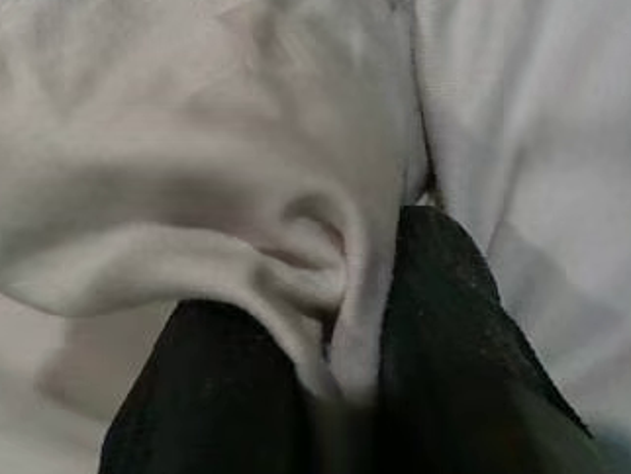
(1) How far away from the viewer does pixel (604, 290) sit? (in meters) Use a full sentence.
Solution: Relative to the camera, pixel (604, 290) sits at a depth of 0.109 metres.
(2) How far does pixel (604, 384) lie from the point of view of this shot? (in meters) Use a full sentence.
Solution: The camera is separated from pixel (604, 384) by 0.108 metres.
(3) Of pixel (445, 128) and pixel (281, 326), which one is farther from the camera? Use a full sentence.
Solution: For pixel (281, 326) versus pixel (445, 128), the deeper object is pixel (445, 128).
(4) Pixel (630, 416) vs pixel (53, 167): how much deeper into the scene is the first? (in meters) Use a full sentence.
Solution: From the viewpoint, pixel (630, 416) is farther than pixel (53, 167) by approximately 0.025 metres.
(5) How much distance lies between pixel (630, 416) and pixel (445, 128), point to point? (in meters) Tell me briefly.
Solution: Straight-line distance, pixel (630, 416) to pixel (445, 128): 0.045 metres.
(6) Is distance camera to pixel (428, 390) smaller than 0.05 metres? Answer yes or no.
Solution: no
